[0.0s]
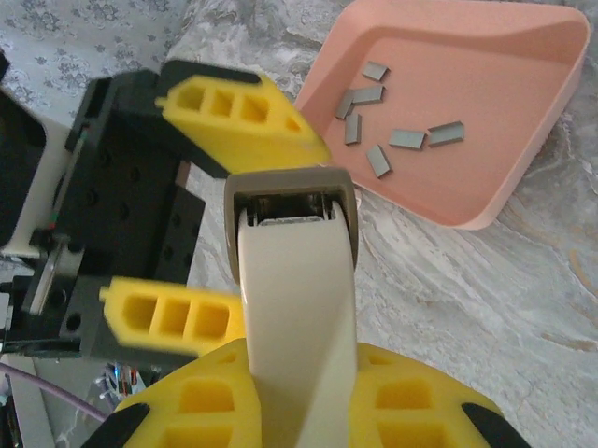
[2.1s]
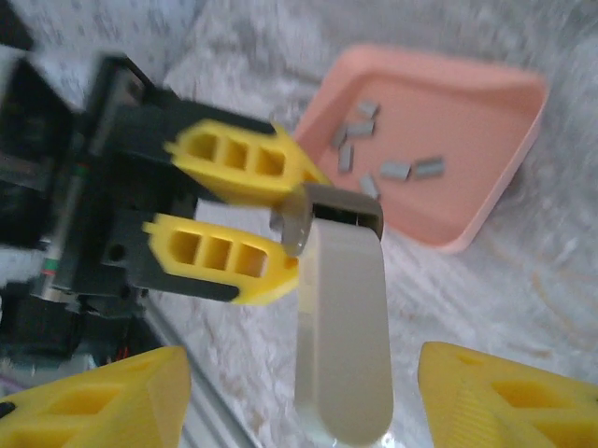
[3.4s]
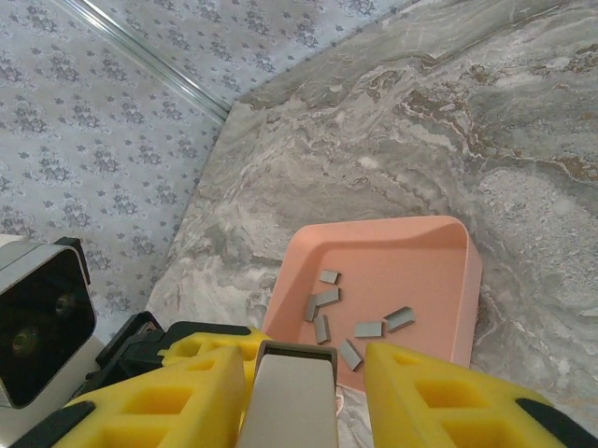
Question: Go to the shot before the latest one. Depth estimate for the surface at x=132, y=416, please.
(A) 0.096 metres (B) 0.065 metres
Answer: (B) 0.065 metres

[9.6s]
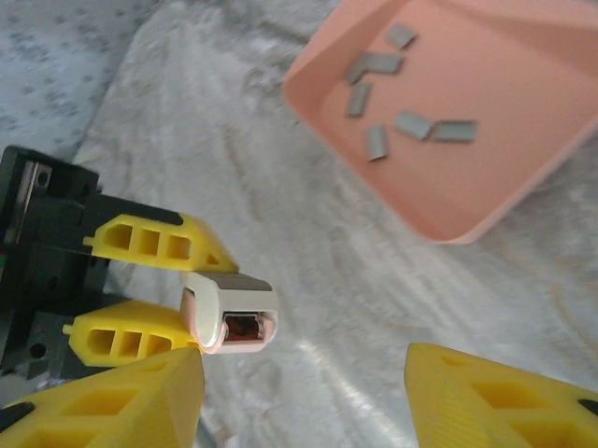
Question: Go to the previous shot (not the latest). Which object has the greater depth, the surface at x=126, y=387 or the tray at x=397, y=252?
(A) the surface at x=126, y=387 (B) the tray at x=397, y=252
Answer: (B) the tray at x=397, y=252

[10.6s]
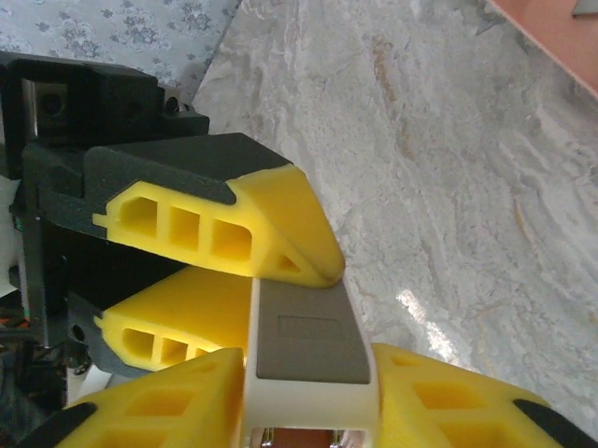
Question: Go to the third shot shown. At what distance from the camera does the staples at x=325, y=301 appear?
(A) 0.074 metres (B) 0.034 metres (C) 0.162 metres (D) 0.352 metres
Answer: (D) 0.352 metres

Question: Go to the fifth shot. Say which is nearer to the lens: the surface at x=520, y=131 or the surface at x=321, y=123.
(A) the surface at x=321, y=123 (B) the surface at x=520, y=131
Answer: (B) the surface at x=520, y=131

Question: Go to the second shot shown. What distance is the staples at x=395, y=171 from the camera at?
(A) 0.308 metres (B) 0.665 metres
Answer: (A) 0.308 metres

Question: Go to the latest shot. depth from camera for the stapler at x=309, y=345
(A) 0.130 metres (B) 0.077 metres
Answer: (B) 0.077 metres

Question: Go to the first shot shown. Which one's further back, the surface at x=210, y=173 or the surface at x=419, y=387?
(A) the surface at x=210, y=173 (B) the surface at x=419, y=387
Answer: (A) the surface at x=210, y=173

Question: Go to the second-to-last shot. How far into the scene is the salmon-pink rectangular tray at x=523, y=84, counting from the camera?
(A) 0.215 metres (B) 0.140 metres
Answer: (A) 0.215 metres

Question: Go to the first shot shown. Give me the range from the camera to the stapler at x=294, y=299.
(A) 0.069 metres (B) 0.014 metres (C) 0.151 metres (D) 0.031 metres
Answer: (A) 0.069 metres

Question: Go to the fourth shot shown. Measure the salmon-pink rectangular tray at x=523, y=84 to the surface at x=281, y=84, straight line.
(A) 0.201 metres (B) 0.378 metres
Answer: (A) 0.201 metres

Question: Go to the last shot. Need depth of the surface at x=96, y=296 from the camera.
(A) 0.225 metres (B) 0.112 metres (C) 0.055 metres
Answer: (B) 0.112 metres

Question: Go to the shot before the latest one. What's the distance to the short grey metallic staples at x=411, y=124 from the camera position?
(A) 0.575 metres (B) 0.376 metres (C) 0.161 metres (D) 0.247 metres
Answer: (D) 0.247 metres

